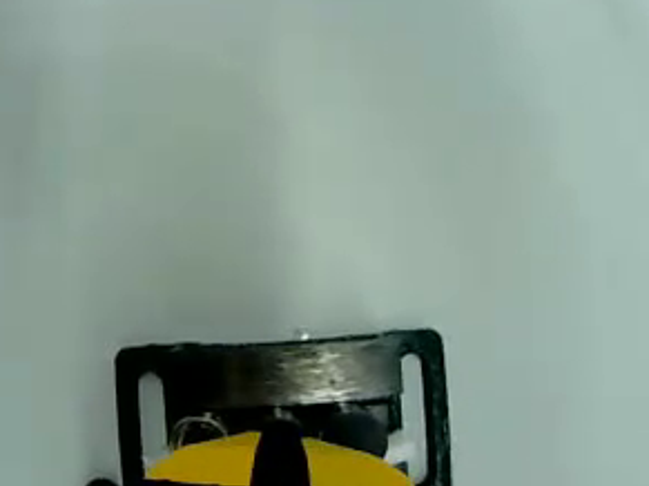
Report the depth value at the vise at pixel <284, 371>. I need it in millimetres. About 148 millimetres
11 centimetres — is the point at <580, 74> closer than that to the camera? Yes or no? No
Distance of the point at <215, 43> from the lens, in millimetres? About 223 millimetres
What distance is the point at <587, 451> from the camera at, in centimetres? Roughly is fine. About 20 centimetres
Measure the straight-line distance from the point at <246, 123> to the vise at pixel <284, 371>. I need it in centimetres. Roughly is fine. About 12 centimetres
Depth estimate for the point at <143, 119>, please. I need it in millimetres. About 208 millimetres
